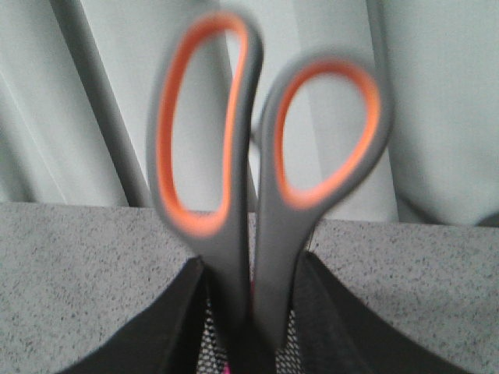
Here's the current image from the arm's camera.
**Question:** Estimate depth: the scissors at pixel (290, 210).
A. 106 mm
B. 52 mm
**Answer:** A

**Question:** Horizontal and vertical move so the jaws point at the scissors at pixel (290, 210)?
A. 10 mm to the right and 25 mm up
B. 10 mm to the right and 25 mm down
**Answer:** A

